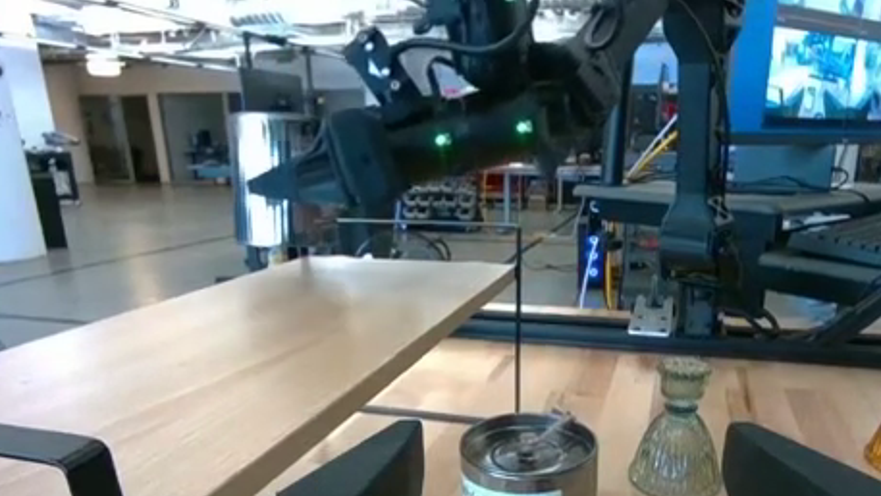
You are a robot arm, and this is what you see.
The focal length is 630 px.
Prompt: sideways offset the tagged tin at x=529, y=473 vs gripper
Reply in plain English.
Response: My estimate is 0.6cm to the left.

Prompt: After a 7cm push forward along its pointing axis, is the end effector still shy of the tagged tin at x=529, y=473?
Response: yes

